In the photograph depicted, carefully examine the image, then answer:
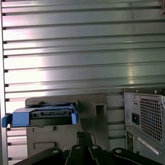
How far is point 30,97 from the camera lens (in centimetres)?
36.2

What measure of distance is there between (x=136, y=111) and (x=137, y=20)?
255mm

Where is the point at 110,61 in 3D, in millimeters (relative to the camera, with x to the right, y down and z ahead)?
(76, -60, 383)

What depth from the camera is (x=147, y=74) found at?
0.39 meters

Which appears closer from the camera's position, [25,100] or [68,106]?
[68,106]

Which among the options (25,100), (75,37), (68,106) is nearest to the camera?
(68,106)

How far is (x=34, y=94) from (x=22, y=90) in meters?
0.03

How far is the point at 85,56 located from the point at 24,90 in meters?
0.19

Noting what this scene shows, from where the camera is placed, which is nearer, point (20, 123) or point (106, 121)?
point (20, 123)

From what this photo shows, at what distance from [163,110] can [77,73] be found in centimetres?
22.3

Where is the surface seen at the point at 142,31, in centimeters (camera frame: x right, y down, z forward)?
(17.1, -14.4, 39.3)

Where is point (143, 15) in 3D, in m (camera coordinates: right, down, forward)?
(0.173, -0.191, 0.395)

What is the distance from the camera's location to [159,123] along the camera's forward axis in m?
0.23

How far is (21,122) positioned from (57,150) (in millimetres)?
125

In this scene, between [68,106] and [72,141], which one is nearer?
[68,106]

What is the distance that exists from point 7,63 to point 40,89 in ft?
0.39

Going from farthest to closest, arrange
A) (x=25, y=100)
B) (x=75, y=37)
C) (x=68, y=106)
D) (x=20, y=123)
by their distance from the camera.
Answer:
1. (x=75, y=37)
2. (x=25, y=100)
3. (x=68, y=106)
4. (x=20, y=123)

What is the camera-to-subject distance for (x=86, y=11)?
0.38 meters

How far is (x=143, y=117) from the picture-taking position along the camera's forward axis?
11.90 inches

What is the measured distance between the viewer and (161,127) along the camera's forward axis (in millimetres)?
221

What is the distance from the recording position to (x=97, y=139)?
1.194 ft

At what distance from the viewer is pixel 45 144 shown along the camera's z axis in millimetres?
344

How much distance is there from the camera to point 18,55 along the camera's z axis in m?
0.37
